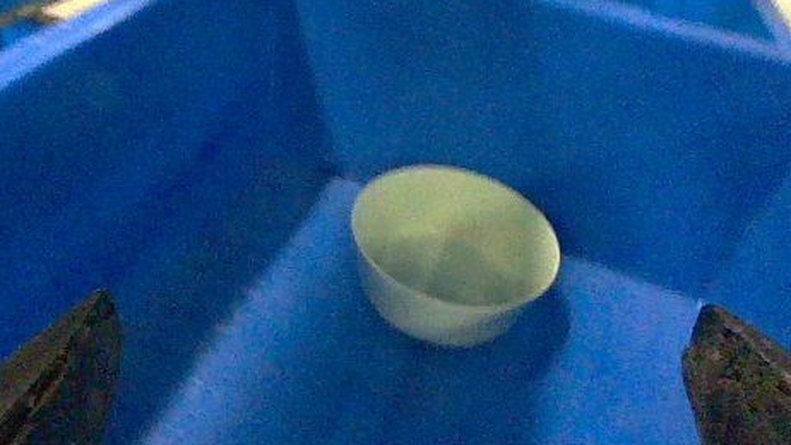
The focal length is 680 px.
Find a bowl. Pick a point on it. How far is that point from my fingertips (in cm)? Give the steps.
Where the fingertips would meet: pixel (399, 319), depth ≈ 10.1 cm
Bowl: pixel (454, 252), depth ≈ 44.5 cm
Ahead = object depth - fingertip depth = 44.5 - 10.1 = 34.4 cm
Right of the fingertips ≈ 6.6 cm
Down from the fingertips ≈ 3.4 cm
Straight-line distance = √(ahead² + right² + down²) = √(34.4² + 6.6² + 3.4²) = 35.2 cm
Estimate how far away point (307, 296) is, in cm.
40.0
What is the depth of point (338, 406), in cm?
34.4
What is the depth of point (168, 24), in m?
0.331
